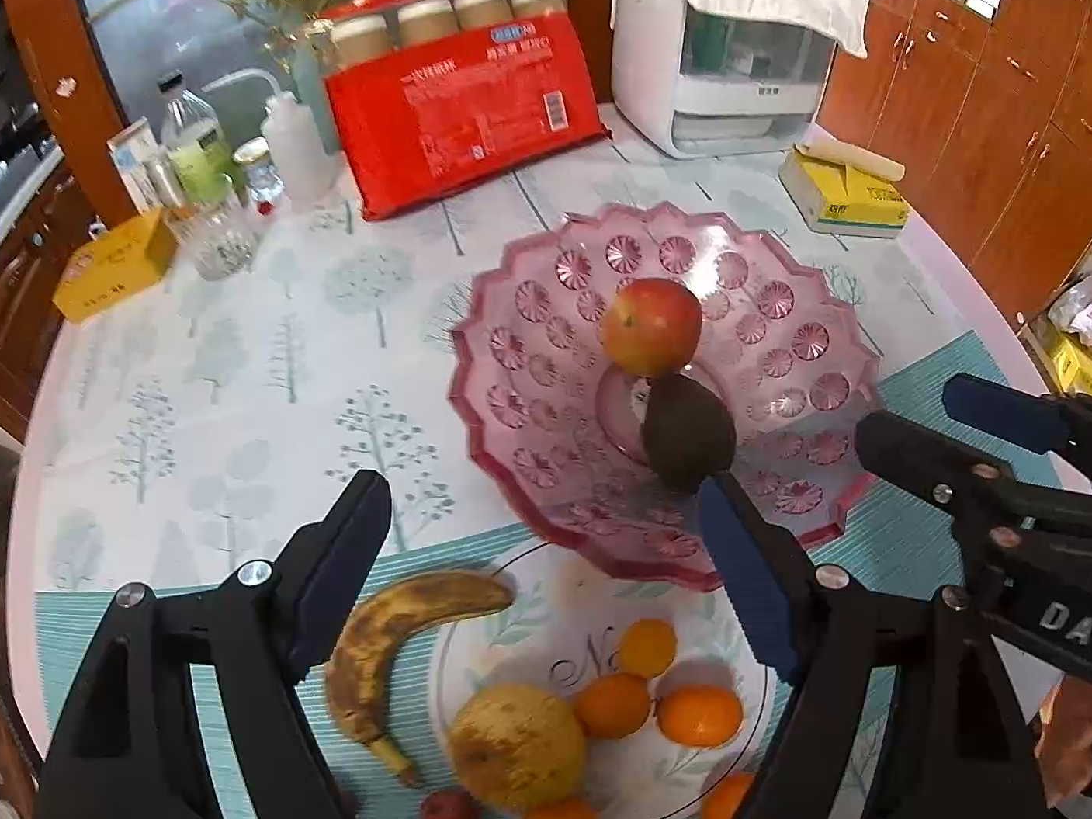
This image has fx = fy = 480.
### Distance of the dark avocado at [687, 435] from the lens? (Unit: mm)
255

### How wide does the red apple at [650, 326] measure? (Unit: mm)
65

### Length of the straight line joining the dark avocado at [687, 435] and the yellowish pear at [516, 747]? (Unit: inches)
7.3

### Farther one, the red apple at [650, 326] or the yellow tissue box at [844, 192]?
yellow tissue box

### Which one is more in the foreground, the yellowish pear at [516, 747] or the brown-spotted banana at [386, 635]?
yellowish pear

